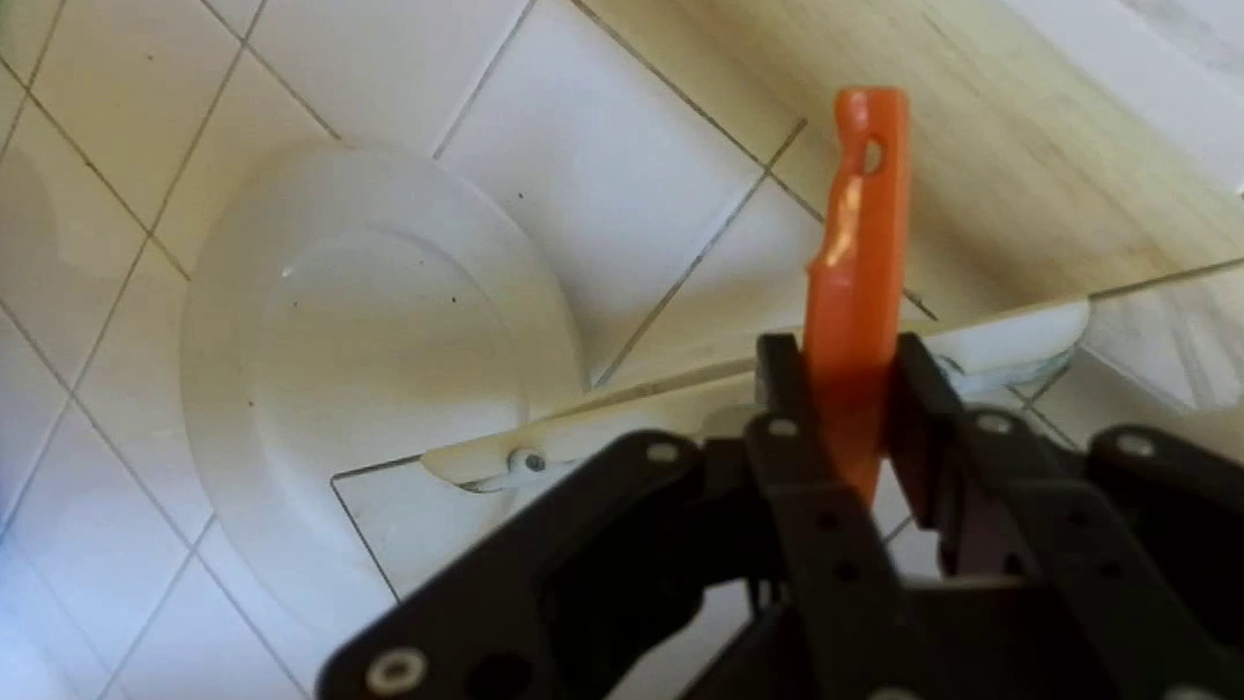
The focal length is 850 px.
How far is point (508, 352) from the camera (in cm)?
32.6
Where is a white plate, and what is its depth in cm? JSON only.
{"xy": [222, 411], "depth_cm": 37.9}
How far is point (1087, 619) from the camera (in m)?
0.080
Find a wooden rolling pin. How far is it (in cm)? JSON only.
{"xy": [985, 100], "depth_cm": 20.5}
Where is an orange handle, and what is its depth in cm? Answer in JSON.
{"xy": [863, 203], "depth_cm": 15.7}
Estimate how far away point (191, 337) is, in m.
0.380
